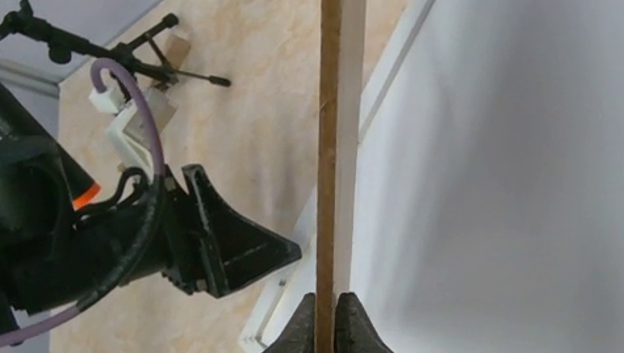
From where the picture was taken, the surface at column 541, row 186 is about 38.6 cm away.
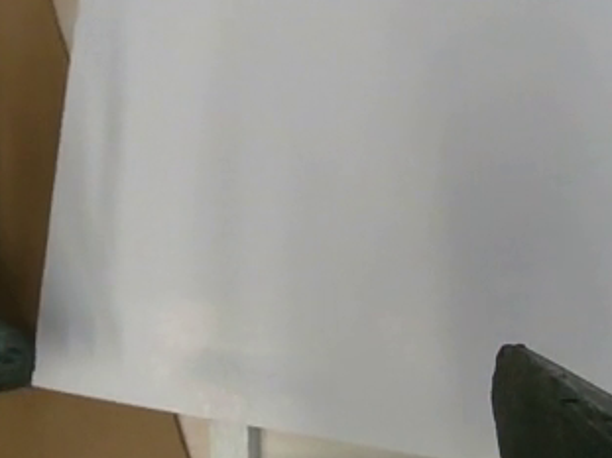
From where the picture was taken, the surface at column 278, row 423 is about 31.8 cm away.
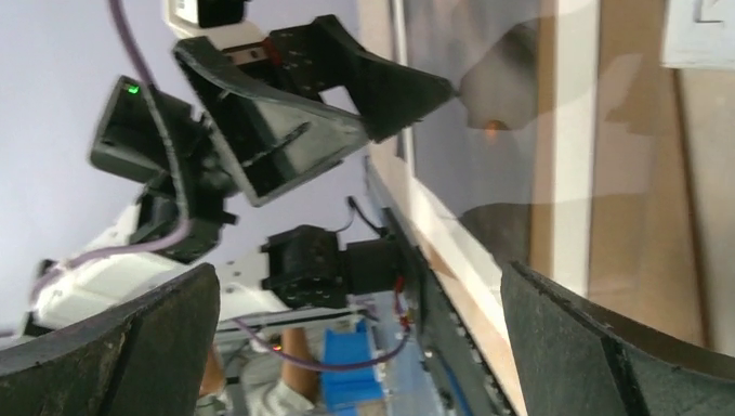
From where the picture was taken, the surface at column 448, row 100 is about 29.4 cm away.
